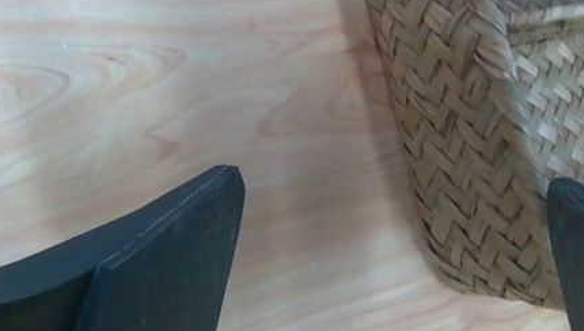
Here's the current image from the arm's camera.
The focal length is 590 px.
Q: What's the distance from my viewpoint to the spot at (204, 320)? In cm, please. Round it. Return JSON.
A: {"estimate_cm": 14}
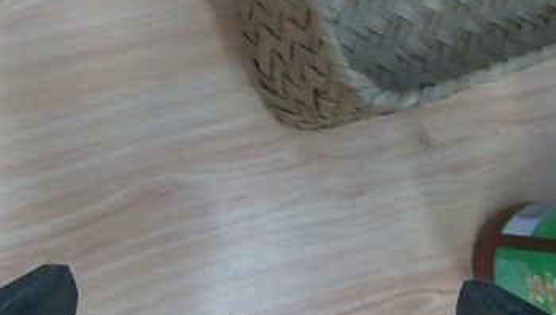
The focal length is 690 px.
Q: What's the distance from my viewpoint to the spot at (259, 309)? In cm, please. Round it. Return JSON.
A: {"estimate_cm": 26}
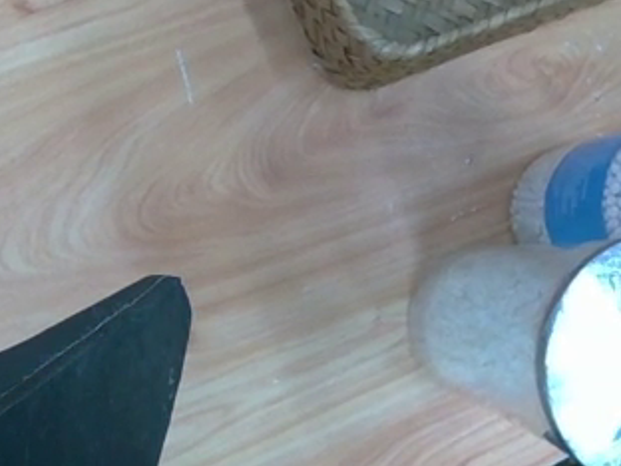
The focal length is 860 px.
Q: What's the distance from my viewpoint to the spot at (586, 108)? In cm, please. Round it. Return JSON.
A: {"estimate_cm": 38}
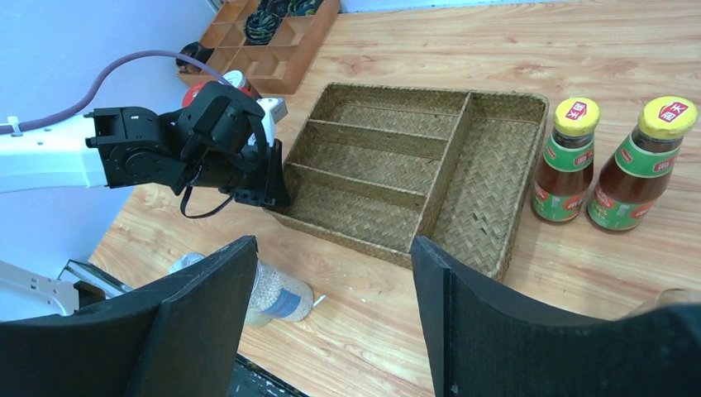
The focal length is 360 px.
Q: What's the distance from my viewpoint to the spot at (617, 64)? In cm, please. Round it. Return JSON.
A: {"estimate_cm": 50}
